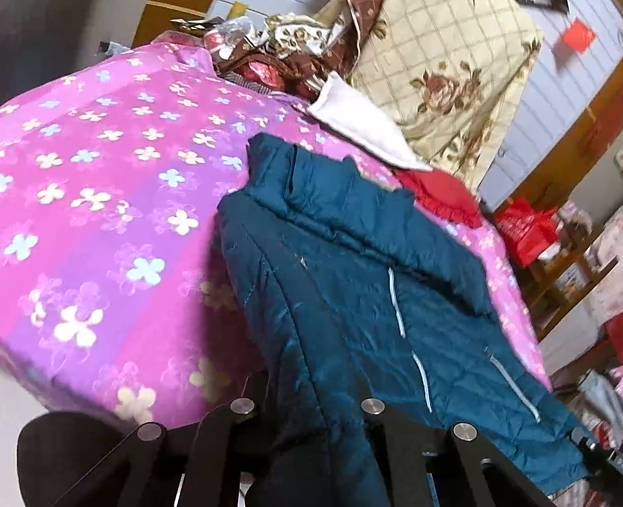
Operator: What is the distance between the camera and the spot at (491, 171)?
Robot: About 131.7 centimeters
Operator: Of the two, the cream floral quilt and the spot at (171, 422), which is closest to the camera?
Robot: The spot at (171, 422)
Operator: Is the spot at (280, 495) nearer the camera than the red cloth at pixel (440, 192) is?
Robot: Yes
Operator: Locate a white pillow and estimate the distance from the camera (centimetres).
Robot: (357, 119), 87.9 centimeters
